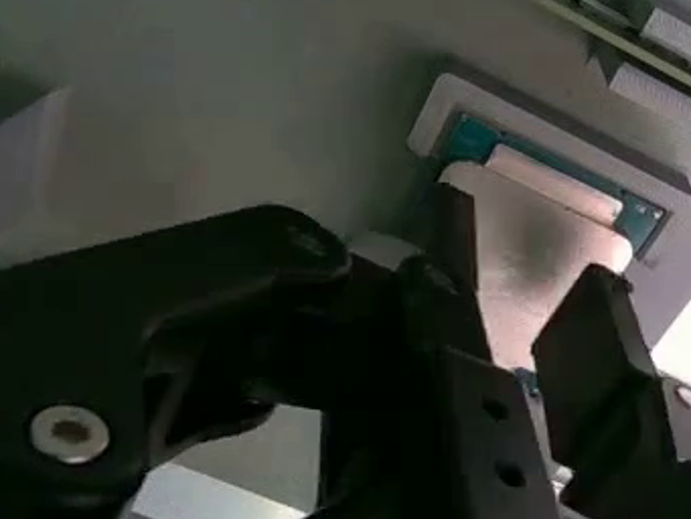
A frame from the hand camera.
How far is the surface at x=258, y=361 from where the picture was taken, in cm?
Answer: Approximately 10.9 cm.
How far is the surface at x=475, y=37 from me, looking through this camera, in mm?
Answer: Close to 157 mm.
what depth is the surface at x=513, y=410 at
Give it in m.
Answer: That's 0.089 m.
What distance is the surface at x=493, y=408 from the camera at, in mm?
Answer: About 89 mm from the camera.
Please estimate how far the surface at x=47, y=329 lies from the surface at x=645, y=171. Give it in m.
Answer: Roughly 0.116 m in a straight line.
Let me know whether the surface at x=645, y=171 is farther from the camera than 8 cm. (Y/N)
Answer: Y
